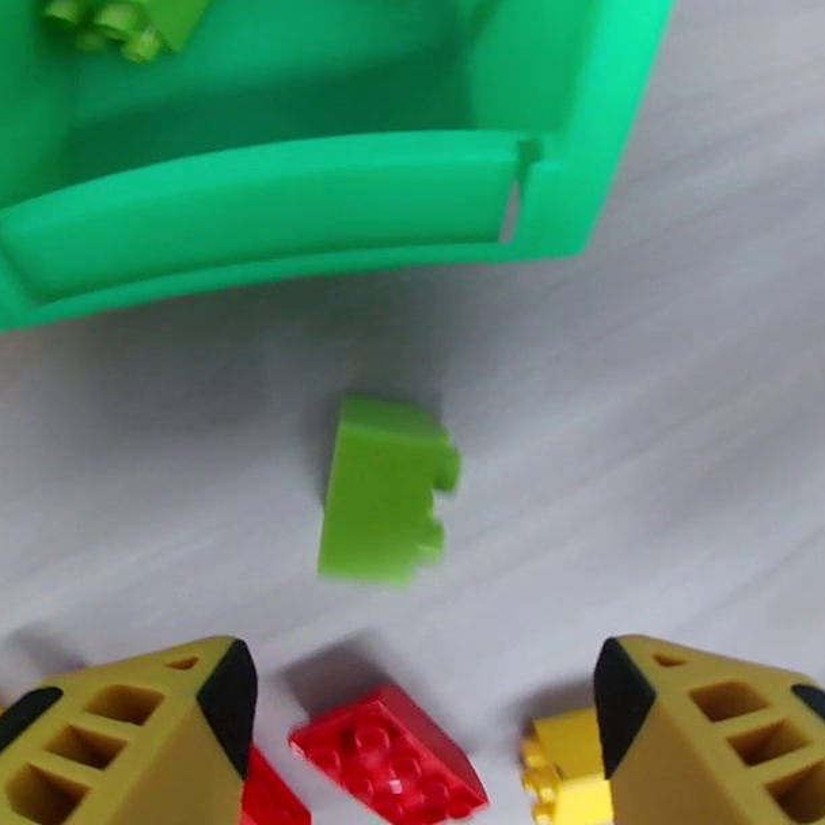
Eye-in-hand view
What forward distance along the gripper's axis separates the fingertips from the yellow lego at 561,752? Roughly is fine. 2 centimeters
How far to the left or right of where the gripper is pointing is the yellow lego at 561,752? Roughly is fine. Right 4 centimeters
Please estimate the fingertips' distance from the red lego at 376,745. Roughly is fine. 6 centimeters
Do the fingers need to come up or go down in the wrist cam's view to aim at the yellow lego at 561,752? Down
